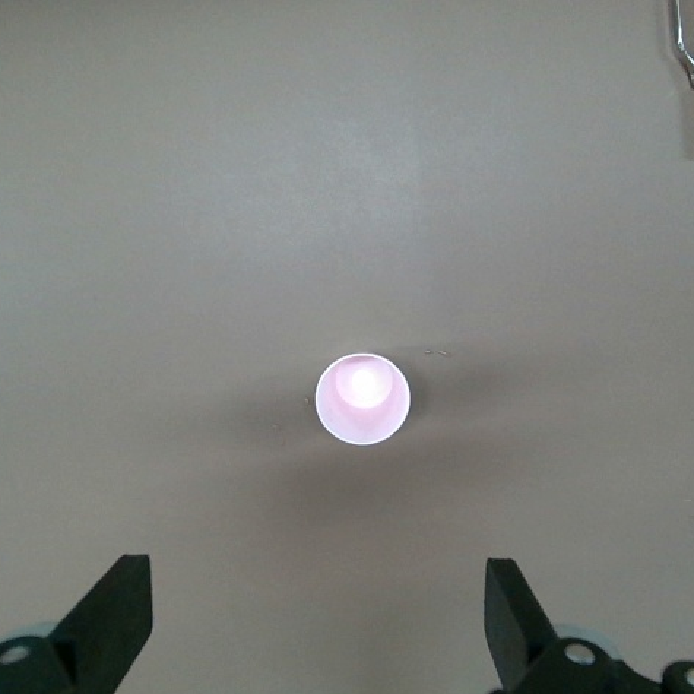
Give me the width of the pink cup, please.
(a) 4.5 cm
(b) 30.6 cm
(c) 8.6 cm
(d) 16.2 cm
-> c
